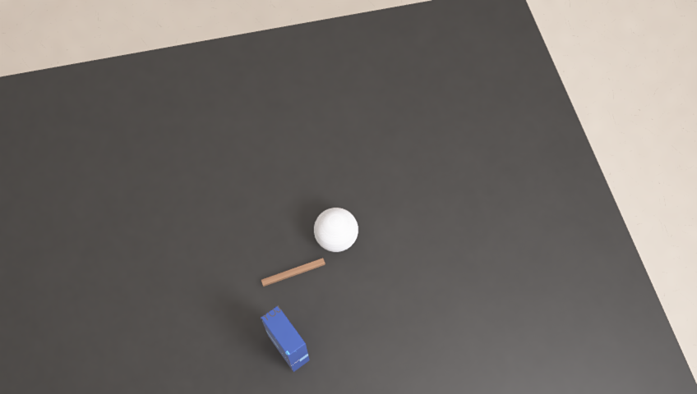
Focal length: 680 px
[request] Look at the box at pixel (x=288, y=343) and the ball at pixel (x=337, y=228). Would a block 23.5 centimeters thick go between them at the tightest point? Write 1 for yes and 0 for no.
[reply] 0
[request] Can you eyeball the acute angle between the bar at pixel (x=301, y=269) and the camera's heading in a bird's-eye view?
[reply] 69°
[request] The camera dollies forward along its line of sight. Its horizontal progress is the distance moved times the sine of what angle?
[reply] 26°
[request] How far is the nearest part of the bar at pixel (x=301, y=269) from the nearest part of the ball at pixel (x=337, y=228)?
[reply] 1.4 centimeters
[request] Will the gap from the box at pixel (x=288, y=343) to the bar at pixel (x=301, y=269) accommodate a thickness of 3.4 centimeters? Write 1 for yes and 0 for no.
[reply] 1
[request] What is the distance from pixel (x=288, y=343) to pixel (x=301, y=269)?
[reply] 15.1 centimeters
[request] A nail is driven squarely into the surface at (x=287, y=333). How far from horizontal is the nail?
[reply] 90°
